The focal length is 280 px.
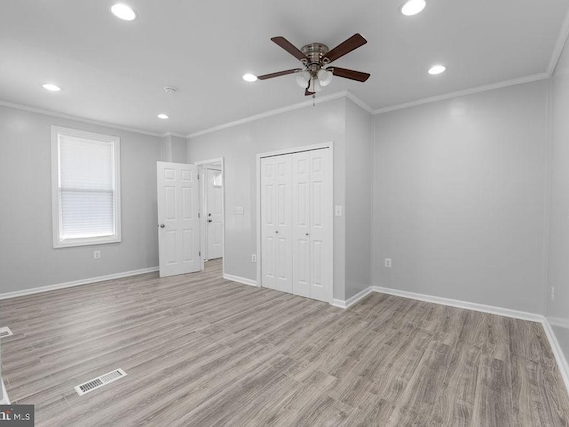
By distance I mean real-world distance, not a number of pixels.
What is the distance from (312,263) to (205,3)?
3061 mm

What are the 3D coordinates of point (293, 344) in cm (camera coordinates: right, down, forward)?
(9, 125, 263)

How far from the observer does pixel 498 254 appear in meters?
3.28

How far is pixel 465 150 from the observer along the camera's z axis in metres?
3.46

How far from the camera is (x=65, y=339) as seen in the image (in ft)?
8.98

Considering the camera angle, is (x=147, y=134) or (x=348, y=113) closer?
(x=348, y=113)

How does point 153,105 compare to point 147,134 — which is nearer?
point 153,105

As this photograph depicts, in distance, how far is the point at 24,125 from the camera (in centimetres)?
411

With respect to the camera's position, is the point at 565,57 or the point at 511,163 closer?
the point at 565,57

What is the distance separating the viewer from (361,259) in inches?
156

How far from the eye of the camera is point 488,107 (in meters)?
3.30

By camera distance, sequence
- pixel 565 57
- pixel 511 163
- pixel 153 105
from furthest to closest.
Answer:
pixel 153 105 > pixel 511 163 > pixel 565 57

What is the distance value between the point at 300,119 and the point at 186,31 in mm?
1962

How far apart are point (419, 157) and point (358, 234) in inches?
52.9

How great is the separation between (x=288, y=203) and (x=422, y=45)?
2421 millimetres

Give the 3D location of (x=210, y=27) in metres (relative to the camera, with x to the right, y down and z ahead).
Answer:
(-0.60, -1.52, 2.25)

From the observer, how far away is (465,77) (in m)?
3.09

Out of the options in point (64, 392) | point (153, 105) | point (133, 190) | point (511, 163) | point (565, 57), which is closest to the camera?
point (64, 392)

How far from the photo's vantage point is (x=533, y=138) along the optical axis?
306 cm

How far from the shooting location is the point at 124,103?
3.95 meters

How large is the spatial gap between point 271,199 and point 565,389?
3.54m

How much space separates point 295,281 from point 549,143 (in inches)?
134

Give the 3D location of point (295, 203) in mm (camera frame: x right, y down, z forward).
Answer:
(161, -146, 4019)
